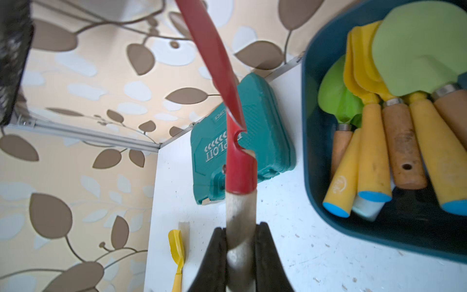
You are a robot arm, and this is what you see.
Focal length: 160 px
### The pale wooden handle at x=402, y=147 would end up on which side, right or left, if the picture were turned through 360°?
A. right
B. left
A

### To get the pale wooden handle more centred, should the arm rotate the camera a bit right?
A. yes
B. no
A

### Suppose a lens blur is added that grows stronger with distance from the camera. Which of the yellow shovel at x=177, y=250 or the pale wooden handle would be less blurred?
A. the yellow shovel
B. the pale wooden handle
B

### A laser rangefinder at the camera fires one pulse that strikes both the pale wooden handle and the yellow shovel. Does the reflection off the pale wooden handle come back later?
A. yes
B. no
B

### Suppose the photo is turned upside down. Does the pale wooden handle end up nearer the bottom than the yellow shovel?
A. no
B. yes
B

